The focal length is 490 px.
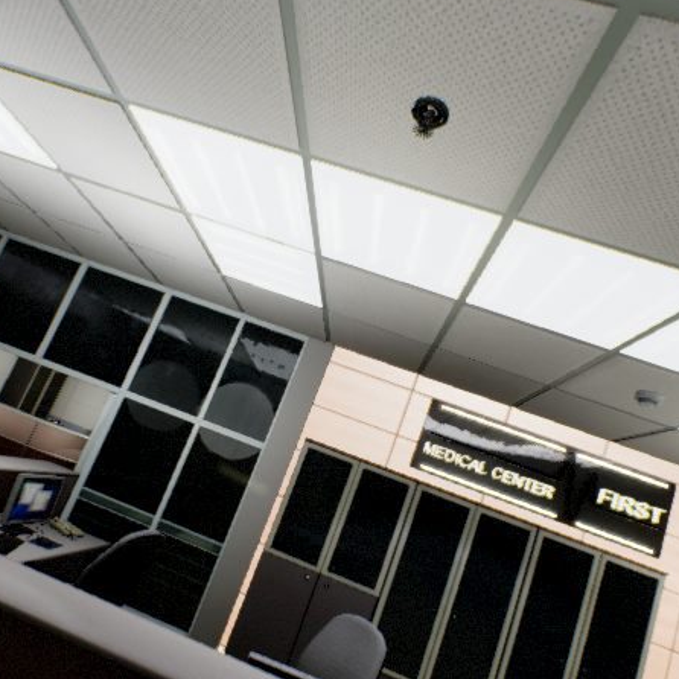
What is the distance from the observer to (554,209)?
217 cm

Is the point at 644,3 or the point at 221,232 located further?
the point at 221,232

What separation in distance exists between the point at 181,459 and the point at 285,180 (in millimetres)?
3353

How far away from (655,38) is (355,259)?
1.98m

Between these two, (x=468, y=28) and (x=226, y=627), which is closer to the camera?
(x=468, y=28)

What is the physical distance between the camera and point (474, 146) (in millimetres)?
2017

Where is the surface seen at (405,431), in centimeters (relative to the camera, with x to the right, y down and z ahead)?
(68, 98, 499)

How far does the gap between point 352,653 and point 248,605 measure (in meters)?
1.66

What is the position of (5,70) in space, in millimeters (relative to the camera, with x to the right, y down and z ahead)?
(-1785, -1412, 2699)

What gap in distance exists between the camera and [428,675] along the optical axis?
3.80 m

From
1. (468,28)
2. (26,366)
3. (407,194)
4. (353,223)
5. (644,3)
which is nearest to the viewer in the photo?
(644,3)

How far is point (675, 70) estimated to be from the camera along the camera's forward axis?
1.50 m

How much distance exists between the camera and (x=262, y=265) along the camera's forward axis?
3915 millimetres

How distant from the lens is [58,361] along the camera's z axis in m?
5.31

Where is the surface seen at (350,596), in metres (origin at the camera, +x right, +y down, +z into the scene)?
(0.10, 2.23, 4.00)

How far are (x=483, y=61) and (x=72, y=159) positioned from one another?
286 cm

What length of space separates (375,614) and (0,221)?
5.69m

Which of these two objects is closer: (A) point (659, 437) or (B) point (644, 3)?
(B) point (644, 3)

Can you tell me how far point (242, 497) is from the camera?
4.80 m

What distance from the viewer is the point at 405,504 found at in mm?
4239

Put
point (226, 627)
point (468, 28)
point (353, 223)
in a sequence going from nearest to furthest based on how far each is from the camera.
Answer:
1. point (468, 28)
2. point (353, 223)
3. point (226, 627)

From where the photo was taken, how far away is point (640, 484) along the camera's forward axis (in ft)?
15.6

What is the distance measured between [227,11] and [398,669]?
4.47 m
